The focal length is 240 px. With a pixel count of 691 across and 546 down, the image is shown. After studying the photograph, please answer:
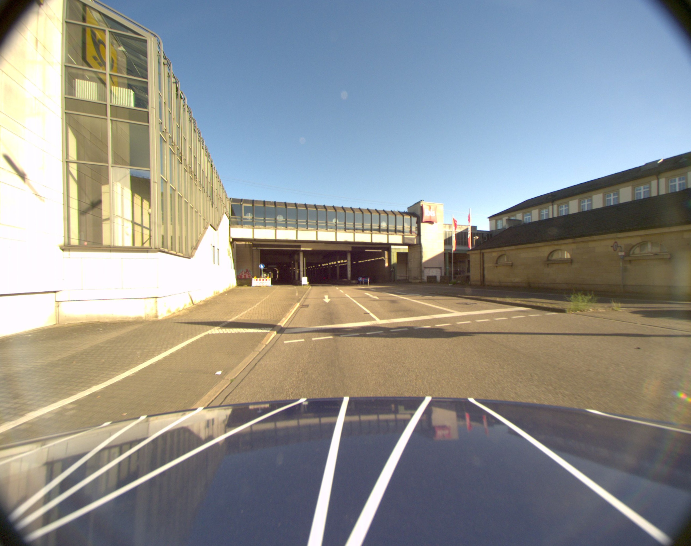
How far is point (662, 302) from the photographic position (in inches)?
448

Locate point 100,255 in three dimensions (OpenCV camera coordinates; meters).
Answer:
(-7.71, -0.63, 7.59)

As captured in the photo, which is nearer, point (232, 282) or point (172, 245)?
point (172, 245)

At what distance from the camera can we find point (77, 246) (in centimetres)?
781

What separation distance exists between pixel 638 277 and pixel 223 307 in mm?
23214

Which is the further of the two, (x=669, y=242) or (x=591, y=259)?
(x=591, y=259)

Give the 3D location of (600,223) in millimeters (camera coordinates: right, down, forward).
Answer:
(16994, -3497, 16269)

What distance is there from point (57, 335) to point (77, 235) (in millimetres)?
3373

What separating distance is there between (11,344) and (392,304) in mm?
12257

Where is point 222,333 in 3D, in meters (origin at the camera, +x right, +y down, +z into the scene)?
(-3.59, 1.65, 6.99)

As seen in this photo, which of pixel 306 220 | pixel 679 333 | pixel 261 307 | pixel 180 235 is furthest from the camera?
pixel 306 220

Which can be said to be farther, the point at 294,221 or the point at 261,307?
the point at 294,221

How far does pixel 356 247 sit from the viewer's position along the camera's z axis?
39658 mm

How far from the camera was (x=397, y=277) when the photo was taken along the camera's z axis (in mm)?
41100

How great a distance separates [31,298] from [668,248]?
2641cm

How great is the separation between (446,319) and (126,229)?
45.0 ft

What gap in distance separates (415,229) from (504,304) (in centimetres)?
2435

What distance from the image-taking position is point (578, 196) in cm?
3797

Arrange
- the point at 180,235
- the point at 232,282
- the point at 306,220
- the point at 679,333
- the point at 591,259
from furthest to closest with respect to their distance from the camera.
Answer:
the point at 306,220 → the point at 232,282 → the point at 591,259 → the point at 180,235 → the point at 679,333

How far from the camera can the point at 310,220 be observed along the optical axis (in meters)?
31.4

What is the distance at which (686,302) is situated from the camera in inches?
443

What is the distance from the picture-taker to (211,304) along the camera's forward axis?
522 inches

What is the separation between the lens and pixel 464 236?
45677 mm
